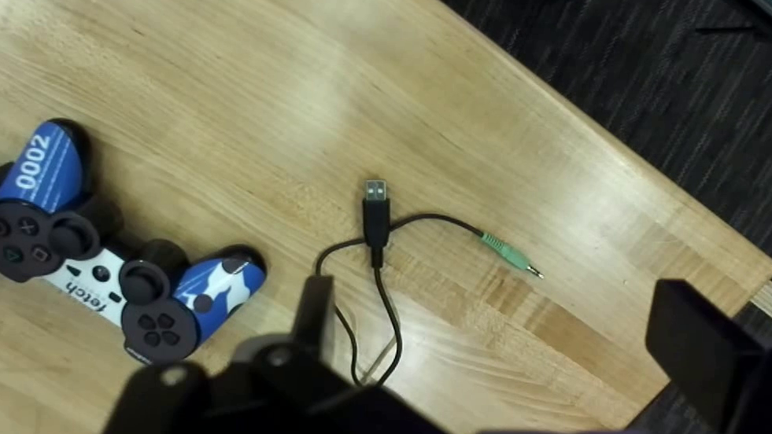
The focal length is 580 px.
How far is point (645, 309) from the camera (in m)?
0.384
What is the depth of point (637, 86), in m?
1.308
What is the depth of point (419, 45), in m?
0.332
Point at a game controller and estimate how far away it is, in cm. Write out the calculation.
Location: (164, 297)
Edge pixels: (7, 176), (219, 325)
Span in the image = sqrt((219 - 7)**2 + (325 - 176)**2) = 259 px
Real span ~ 14.0 cm
Depth = focal length * real span / span in the image = 580 * 14.0 / 259 = 31.4 cm
